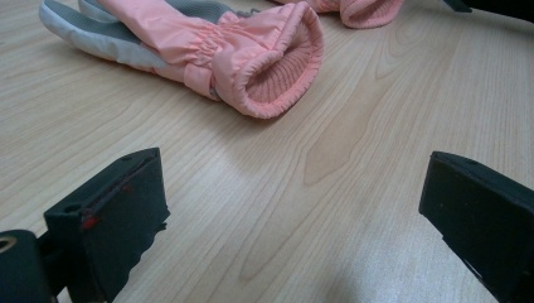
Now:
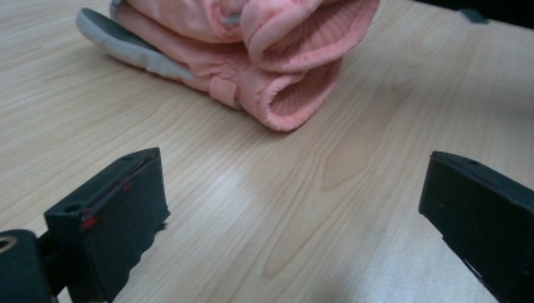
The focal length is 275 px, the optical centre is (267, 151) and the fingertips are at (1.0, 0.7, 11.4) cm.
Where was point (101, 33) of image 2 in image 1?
[66, 25]
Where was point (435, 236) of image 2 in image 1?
[419, 230]
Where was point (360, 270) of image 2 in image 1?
[343, 269]
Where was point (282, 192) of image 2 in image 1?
[261, 189]
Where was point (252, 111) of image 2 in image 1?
[228, 98]
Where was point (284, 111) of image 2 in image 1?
[262, 98]
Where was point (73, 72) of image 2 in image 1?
[39, 69]
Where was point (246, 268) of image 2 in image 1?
[222, 271]
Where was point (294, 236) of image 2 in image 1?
[272, 236]
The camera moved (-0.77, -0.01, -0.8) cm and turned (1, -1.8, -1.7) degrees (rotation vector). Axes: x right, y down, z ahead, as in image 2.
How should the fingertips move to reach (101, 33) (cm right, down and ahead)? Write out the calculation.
In image 1: (66, 25)
Lens distortion: small
With the camera's turn undone = (66, 25) rotated by (-1, 1.8, 1.7) degrees = (84, 28)
Disparity in x = 84 - 101 = -17 px
Pixels from centre = 84 - 267 = -183 px
Depth = (focal length * move right - pixels from centre * move ahead) / disparity = (275 * (-0.77) - (-183) * (-0.8)) / (-17) = (-211.75 - 146.4) / (-17) = -358.15 / (-17) = 21.1 cm
Right of the camera: about -12.9 cm
Down from the camera: about -9.2 cm
From the fingertips = (right, down, depth) - fingertips = (-12.9, -9.2, 21.1) - (1.0, 0.7, 11.4) = (-13.9, -9.9, 9.7) cm
Would the fingertips close on that exact spot? no
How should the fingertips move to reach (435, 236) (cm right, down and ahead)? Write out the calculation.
In image 1: (419, 230)
Lens distortion: small
With the camera's turn undone = (419, 230) rotated by (-1, 1.8, 1.7) degrees = (429, 241)
Disparity in x = 429 - 435 = -6 px, too small to triangulate
Depth by eye: about 13.9 cm
Right of the camera = (x - centre x) * depth / focal length = (435 - 267) * 13.9 / 275 = 8.5 cm
Down from the camera = (y - centre y) * depth / focal length = (236 - 151) * 13.9 / 275 = 4.3 cm
From the fingertips = (right, down, depth) - fingertips = (8.5, 4.3, 13.9) - (1.0, 0.7, 11.4) = (7.5, 3.6, 2.5) cm
Would the fingertips close on that exact spot? no
